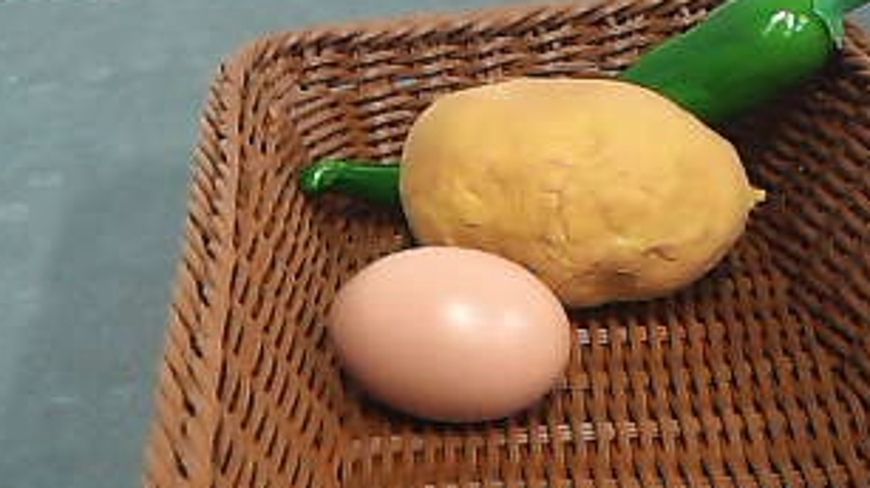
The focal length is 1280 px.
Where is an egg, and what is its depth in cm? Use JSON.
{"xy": [452, 330], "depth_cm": 30.5}
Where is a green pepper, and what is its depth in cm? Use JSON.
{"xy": [729, 46], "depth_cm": 37.5}
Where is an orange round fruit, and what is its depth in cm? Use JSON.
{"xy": [579, 185], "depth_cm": 32.8}
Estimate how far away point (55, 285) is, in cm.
42.9
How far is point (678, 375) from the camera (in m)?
0.34
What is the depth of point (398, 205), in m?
0.41
